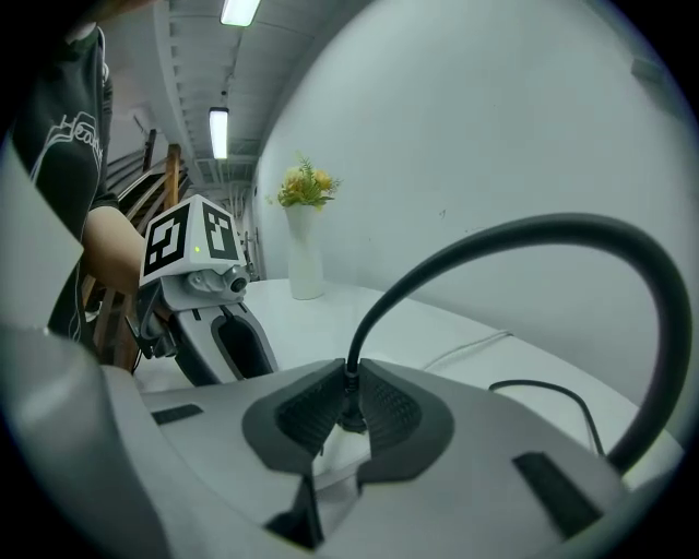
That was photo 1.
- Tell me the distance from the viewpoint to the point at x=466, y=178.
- 27.6 centimeters from the camera.
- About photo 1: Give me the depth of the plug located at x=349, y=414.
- About 11.1 centimeters.
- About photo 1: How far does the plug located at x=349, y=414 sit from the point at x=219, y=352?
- 11.5 centimeters
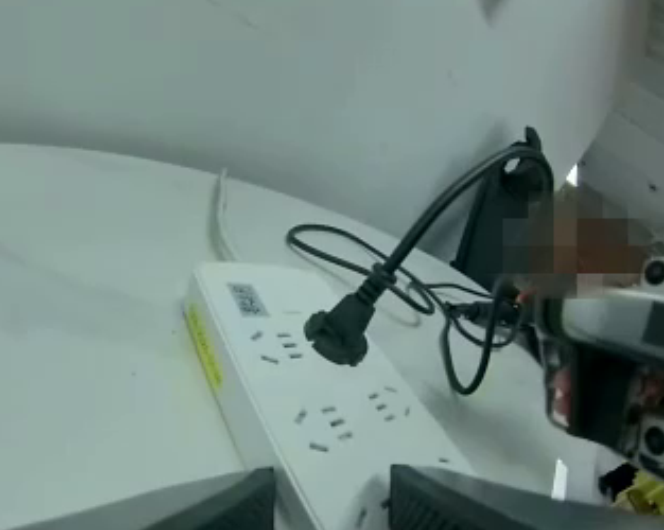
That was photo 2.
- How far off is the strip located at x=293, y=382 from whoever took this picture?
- I'd say 11.8 centimeters.
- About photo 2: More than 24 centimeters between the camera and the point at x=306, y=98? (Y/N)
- Y.
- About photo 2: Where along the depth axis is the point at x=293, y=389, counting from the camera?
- 11.6 centimeters or so.
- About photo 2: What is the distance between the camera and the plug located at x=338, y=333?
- Somewhere near 13.5 centimeters.
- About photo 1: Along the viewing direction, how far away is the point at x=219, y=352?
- The depth is 10.4 centimeters.
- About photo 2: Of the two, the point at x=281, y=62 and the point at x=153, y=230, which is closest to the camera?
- the point at x=153, y=230
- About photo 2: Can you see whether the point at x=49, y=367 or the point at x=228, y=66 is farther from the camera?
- The point at x=228, y=66, I'd say.
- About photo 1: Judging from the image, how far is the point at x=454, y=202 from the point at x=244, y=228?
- Around 481.6 centimeters, point to point.
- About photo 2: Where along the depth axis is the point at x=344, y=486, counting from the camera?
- 9.5 centimeters or so.
